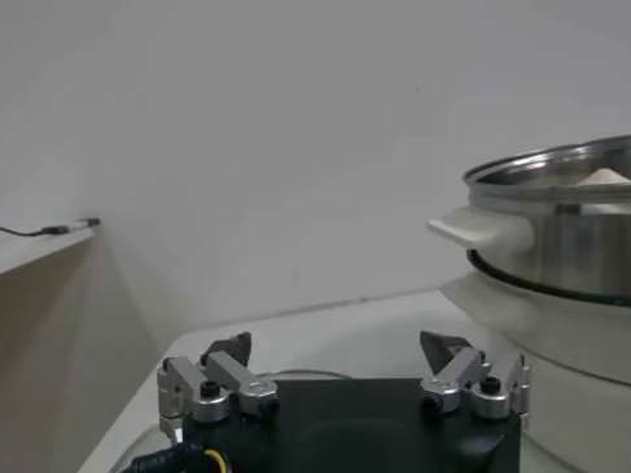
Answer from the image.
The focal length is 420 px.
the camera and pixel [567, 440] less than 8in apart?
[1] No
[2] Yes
1
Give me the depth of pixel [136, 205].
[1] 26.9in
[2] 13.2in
1
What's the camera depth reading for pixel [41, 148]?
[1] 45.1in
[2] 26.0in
2
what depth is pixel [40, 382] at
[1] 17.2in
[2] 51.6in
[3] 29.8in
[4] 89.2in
3
